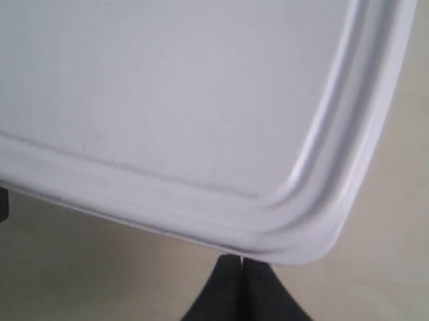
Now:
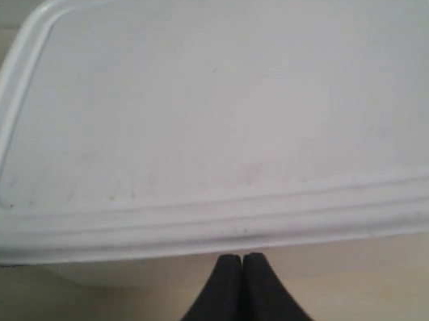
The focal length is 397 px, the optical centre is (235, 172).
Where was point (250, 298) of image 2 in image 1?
on the gripper
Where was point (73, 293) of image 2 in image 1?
out of view
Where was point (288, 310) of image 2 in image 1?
on the gripper
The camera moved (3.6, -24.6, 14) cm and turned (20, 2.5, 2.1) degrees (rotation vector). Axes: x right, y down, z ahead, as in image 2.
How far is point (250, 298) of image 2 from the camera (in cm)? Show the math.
Match in image 1: it moves with the camera, so can't triangulate
Depth ~ 9.2 cm
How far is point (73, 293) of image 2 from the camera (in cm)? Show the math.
Match in image 1: out of view, so can't triangulate
Depth ~ 18.6 cm
